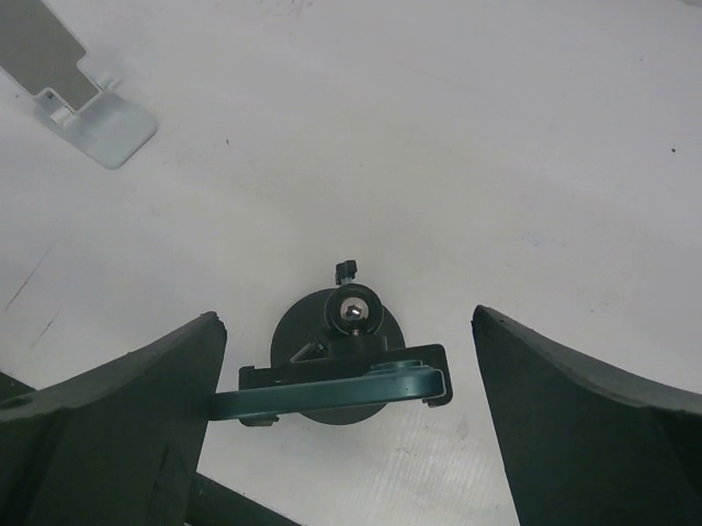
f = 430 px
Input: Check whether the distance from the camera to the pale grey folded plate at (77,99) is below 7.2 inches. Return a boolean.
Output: False
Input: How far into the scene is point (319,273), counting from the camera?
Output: 15.1 inches
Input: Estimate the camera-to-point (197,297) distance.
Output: 14.6 inches
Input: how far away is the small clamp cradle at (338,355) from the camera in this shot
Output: 7.5 inches
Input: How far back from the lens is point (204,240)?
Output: 15.3 inches
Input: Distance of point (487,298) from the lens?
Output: 15.2 inches
